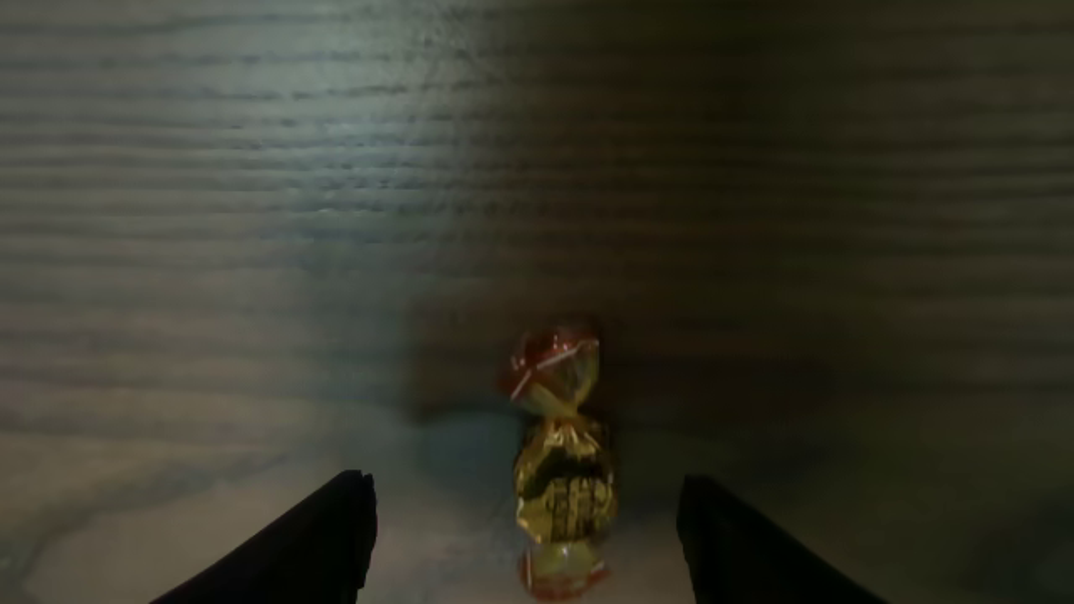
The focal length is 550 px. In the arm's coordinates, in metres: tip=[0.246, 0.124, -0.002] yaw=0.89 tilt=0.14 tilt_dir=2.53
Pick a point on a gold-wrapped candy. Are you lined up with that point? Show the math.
Gold-wrapped candy: at (564, 472)
Where the gripper would land: (535, 475)
Error right in the picture: about 0.004 m
Error up in the picture: about 0.001 m
Picture right, in the arm's axes = (cos(yaw), sin(yaw)) = (cos(0.89), sin(0.89)) = (0.629, 0.777)
Picture up, in the arm's axes = (-sin(yaw), cos(yaw)) = (-0.777, 0.629)
Move = error right * picture right + error up * picture up = 0.004 * (0.629, 0.777) + 0.001 * (-0.777, 0.629) = (0.002, 0.004) m
Target = tip + move = (0.246, 0.124) + (0.002, 0.004) = (0.248, 0.128) m
Length of the move = sqrt(0.002^2 + 0.004^2) = 0.004 m
Lined up (within 0.02 m)? 0.004 < 0.02, so yes
